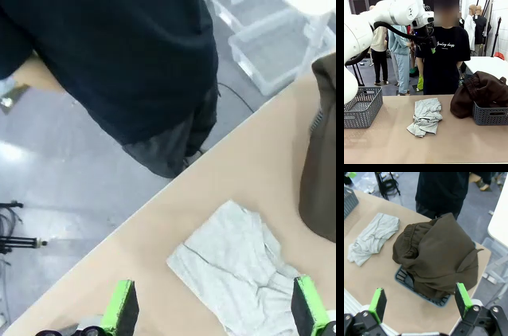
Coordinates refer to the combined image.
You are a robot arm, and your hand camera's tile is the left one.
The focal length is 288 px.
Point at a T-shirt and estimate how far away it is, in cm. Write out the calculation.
Pixel: (232, 278)
Opposite edges: (216, 316), (288, 264)
Size in the image = √((288 − 216)² + (316 − 264)²) = 89 px
Real size ≈ 16.4 cm
Distance = focal length × real size / size in the image = 288 × 16.4 / 89 = 53.1 cm
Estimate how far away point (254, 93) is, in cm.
150.2
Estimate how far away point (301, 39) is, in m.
1.540
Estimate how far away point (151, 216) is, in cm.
55.0
